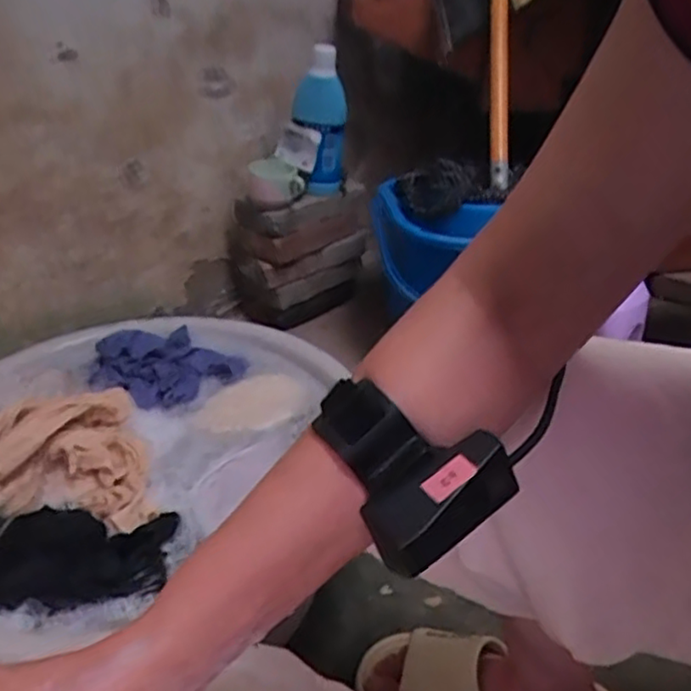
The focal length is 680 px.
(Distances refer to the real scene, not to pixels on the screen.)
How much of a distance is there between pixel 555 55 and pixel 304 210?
0.538 meters

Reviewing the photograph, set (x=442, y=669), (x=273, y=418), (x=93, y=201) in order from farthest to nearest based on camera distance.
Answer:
(x=93, y=201), (x=273, y=418), (x=442, y=669)

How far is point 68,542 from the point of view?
57.4 centimetres

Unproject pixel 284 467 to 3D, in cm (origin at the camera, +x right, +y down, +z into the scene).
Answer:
(-2.8, 5.7, 31.6)

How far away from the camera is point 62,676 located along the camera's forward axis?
26.7 cm

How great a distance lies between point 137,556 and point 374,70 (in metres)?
1.228

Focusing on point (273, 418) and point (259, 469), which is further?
point (273, 418)

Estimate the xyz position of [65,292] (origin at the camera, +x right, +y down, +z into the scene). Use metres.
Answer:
(-0.455, -0.086, 1.106)

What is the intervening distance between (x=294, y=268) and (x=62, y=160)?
444mm

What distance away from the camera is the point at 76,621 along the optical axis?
527 millimetres

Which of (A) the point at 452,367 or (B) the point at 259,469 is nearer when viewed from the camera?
(A) the point at 452,367

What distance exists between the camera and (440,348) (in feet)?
1.083

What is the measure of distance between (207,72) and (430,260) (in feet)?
1.682

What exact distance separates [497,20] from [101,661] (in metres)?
1.113

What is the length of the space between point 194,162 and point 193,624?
3.742 ft

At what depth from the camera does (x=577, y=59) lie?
1270 millimetres

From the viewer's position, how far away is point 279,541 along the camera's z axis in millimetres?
294

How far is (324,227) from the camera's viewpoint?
1311 mm

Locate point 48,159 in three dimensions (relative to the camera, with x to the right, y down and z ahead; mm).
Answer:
(-434, -273, 994)

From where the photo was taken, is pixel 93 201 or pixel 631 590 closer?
pixel 631 590

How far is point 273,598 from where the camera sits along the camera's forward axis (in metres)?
0.300

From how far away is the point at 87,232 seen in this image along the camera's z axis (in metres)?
1.087

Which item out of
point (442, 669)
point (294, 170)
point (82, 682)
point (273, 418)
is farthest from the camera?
point (294, 170)
